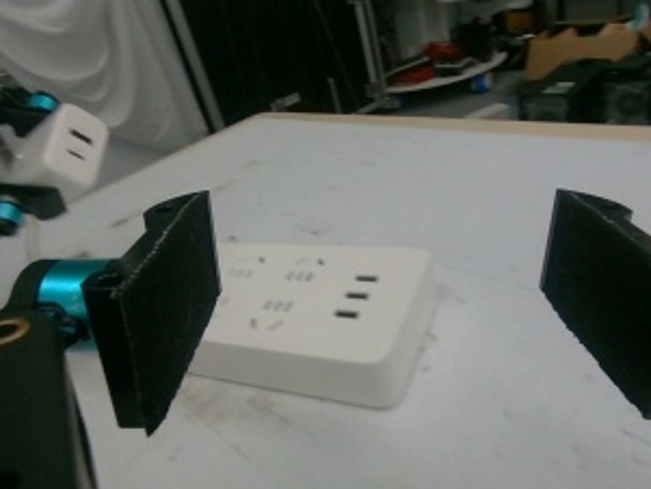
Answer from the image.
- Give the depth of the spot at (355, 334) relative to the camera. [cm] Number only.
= 21.3
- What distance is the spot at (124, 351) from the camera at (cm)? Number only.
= 7.3
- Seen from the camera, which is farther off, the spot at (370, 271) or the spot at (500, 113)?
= spot at (500, 113)
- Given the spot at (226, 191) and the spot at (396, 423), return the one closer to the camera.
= spot at (396, 423)
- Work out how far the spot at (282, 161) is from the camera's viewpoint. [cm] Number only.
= 53.0
